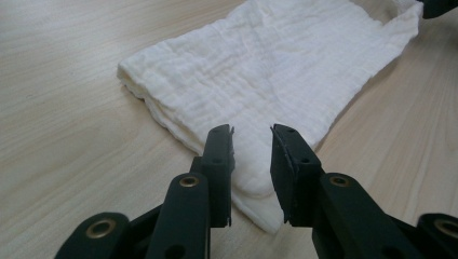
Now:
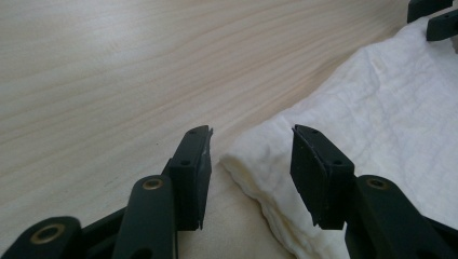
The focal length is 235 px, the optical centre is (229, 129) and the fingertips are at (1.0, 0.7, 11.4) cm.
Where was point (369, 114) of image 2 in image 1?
[242, 37]
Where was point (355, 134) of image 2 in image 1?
[222, 47]
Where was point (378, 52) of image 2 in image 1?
[266, 2]
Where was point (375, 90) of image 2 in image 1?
[251, 22]
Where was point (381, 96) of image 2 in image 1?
[262, 29]
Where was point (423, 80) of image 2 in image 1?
[313, 21]
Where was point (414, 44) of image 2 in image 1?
out of view
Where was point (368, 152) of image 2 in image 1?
[236, 61]
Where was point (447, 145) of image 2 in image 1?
[322, 60]
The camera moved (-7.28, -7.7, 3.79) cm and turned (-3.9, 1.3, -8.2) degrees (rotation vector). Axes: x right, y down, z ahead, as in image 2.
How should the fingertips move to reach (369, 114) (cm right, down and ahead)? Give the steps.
Same point in image 1: (242, 37)
Lens distortion: small
Corrected for the turn = (242, 37) rotated by (3.9, -1.3, 8.2) degrees = (251, 21)
Shift in x = 251 - 369 = -118 px
Pixels from centre = 251 - 229 = 22 px
Depth = (focal length · move right - pixels from centre · move ahead) / shift = (235 · (-7.28) - 22 · 3.79) / (-118) = (-1710.8 - 83.38) / (-118) = -1794.18 / (-118) = 15.2 cm
Right of the camera = (x - centre x) · depth / focal length = (369 - 229) · 15.2 / 235 = 9.1 cm
Down from the camera = (y - centre y) · depth / focal length = (114 - 129) · 15.2 / 235 = -1.0 cm
From the fingertips = (right, down, depth) - fingertips = (9.1, -1.0, 15.2) - (1.0, 0.7, 11.4) = (8.1, -1.7, 3.8) cm
Between the fingers? no
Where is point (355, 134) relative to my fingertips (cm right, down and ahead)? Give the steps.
Same point in image 1: (222, 47)
Lens distortion: small
Corrected for the turn = (222, 47) rotated by (3.9, -1.3, 8.2) degrees = (230, 28)
Shift in x = 230 - 355 = -125 px
Pixels from centre = 230 - 229 = 1 px
Depth = (focal length · move right - pixels from centre · move ahead) / shift = (235 · (-7.28) - 1 · 3.79) / (-125) = (-1710.8 - 3.79) / (-125) = -1714.59 / (-125) = 13.7 cm
Right of the camera = (x - centre x) · depth / focal length = (355 - 229) · 13.7 / 235 = 7.3 cm
Down from the camera = (y - centre y) · depth / focal length = (134 - 129) · 13.7 / 235 = 0.3 cm
From the fingertips = (right, down, depth) - fingertips = (7.3, 0.3, 13.7) - (1.0, 0.7, 11.4) = (6.3, -0.4, 2.3) cm
Between the fingers? no
